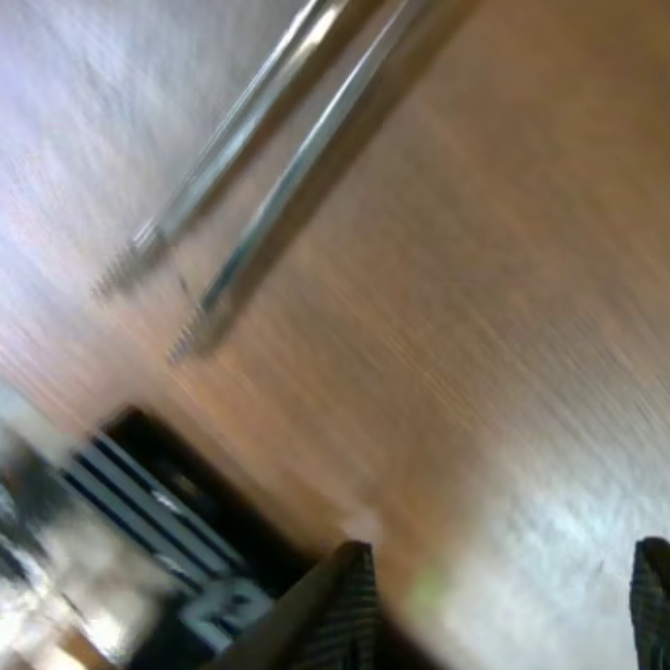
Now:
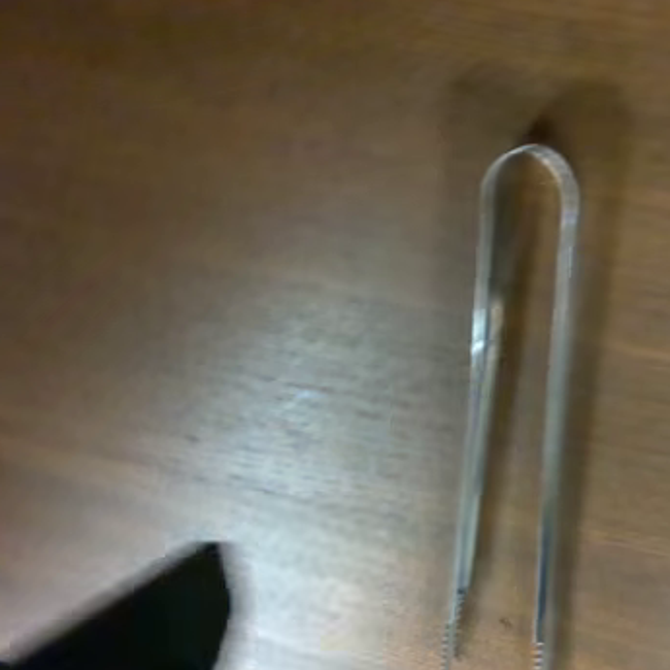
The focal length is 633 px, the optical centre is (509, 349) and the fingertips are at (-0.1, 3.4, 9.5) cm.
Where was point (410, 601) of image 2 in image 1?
[109, 210]
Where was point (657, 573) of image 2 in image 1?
[330, 314]
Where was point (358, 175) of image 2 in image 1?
out of view
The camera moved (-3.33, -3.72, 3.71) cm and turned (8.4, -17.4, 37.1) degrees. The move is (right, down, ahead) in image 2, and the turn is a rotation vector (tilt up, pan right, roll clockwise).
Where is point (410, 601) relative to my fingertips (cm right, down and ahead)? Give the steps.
Same point in image 1: (109, 210)
Lens distortion: small
Without the rotation = (109, 210) rotated by (-8.4, 17.4, -37.1) degrees = (354, 490)
Disparity in y = 490 − 601 = -111 px
Pixels from centre = 490 − 349 = 141 px
Depth = (focal length × move down − pixels from centre × move ahead) / disparity = (633 × (-3.72) − 141 × 3.71) / (-111) = (-2354.76 − 523.11) / (-111) = -2877.87 / (-111) = 25.9 cm
Right of the camera = (x − centre x) × depth / focal length = (410 − 509) × 25.9 / 633 = -4.1 cm
Down from the camera = (y − centre y) × depth / focal length = (601 − 349) × 25.9 / 633 = 10.3 cm
From the fingertips = (right, down, depth) − fingertips = (-4.1, 10.3, 25.9) − (-0.1, 3.4, 9.5) = (-4.0, 6.9, 16.4) cm
Would closing now pinch that exact spot? no
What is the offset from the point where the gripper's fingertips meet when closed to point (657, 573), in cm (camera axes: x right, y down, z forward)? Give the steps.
Same point in image 1: (330, 314)
Lens distortion: small
Without the rotation = (330, 314) rotated by (-8.4, 17.4, -37.1) degrees = (557, 454)
Disparity in y = 454 − 573 = -119 px
Pixels from centre = 454 − 349 = 105 px
Depth = (focal length × move down − pixels from centre × move ahead) / disparity = (633 × (-3.72) − 105 × 3.71) / (-119) = (-2354.76 − 389.55) / (-119) = -2744.31 / (-119) = 23.1 cm
Right of the camera = (x − centre x) × depth / focal length = (657 − 509) × 23.1 / 633 = 5.4 cm
Down from the camera = (y − centre y) × depth / focal length = (573 − 349) × 23.1 / 633 = 8.2 cm
From the fingertips = (right, down, depth) − fingertips = (5.4, 8.2, 23.1) − (-0.1, 3.4, 9.5) = (5.5, 4.8, 13.6) cm
Would closing now pinch that exact spot? no
